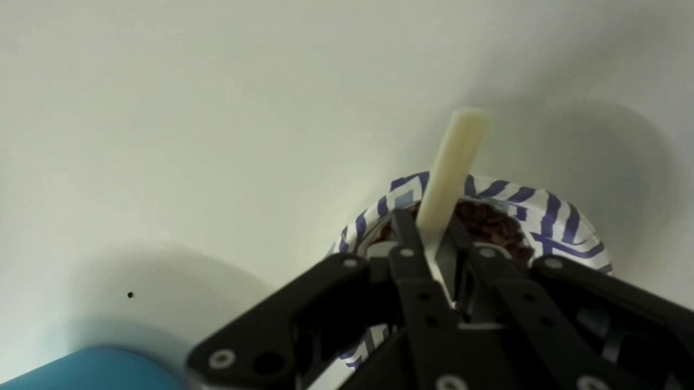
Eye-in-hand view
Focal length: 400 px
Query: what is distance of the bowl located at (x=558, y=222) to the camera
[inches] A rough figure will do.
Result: The bowl located at (x=558, y=222) sits about 7 inches away.
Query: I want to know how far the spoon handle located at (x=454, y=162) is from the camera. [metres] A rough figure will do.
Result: I'd estimate 0.14 metres.
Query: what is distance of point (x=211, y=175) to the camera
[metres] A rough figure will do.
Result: 0.23 metres, roughly.
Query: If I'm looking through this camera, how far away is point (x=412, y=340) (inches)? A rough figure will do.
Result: Depth: 3 inches.
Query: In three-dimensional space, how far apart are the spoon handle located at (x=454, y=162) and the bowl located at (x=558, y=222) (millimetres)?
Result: ~67 millimetres
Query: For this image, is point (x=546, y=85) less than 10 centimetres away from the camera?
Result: nope
